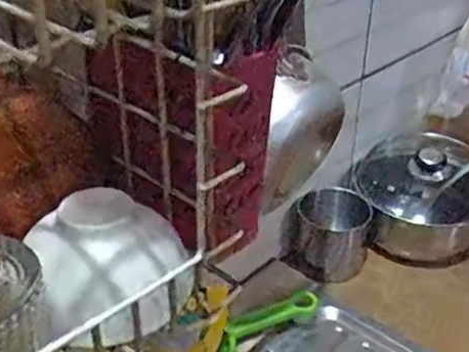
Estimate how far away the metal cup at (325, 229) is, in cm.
91.8
